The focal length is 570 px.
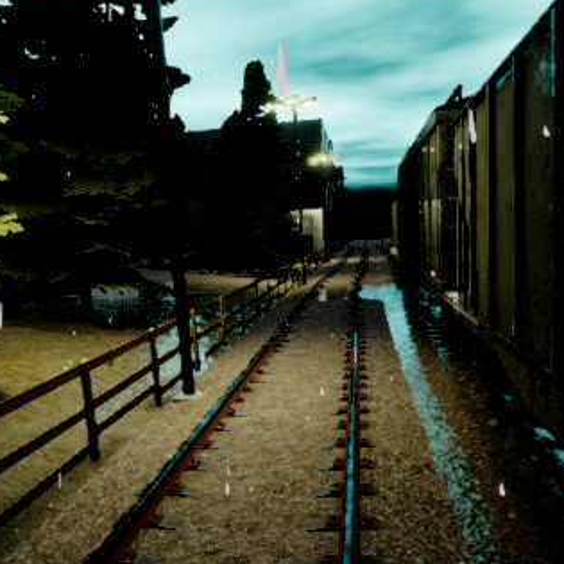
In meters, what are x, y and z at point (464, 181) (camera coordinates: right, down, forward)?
(2.70, -1.45, 8.66)

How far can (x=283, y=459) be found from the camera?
7016 millimetres

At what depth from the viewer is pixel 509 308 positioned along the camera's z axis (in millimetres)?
6253

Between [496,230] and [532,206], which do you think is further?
[496,230]

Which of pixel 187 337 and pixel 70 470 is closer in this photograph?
pixel 70 470

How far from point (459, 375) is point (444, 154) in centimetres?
411

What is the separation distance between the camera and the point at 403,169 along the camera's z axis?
18857 mm

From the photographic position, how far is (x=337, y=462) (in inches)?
260

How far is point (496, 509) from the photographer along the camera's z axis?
5.47 m

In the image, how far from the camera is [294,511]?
222 inches

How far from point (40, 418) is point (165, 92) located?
5.72m

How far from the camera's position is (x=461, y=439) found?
7.39m

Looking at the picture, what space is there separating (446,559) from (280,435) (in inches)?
136

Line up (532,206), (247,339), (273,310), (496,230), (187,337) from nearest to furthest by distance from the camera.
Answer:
(532,206)
(496,230)
(187,337)
(247,339)
(273,310)

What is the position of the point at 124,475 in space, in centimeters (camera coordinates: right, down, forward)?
(-195, 241, 690)

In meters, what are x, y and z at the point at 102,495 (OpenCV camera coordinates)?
(-2.06, 2.46, 6.38)

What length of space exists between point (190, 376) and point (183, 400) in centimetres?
44

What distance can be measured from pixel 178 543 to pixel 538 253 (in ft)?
13.8

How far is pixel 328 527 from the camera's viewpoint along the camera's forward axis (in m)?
5.19

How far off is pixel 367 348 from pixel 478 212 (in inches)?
245

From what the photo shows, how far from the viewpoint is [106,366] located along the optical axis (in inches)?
477

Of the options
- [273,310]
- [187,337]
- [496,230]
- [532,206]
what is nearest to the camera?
[532,206]
